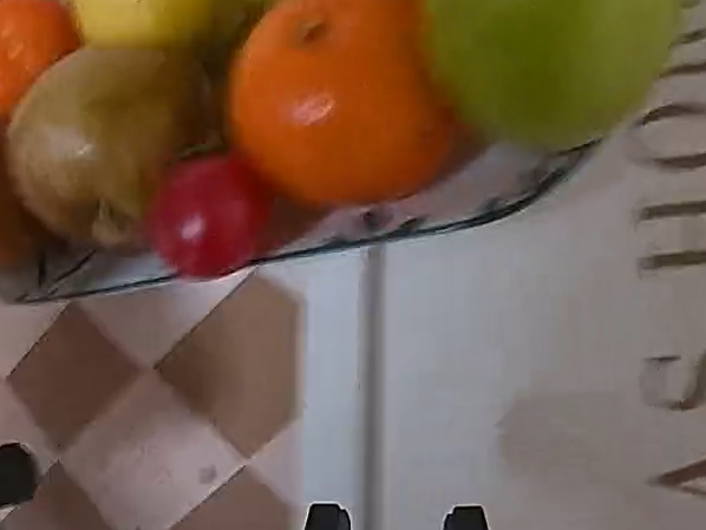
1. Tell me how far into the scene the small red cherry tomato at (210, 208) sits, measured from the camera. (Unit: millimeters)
about 169 millimeters
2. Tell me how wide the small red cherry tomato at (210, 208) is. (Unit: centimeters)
about 3.1 centimeters
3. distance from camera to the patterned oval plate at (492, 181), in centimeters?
about 17.1 centimeters
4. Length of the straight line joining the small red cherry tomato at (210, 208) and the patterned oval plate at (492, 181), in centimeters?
about 6.8 centimeters
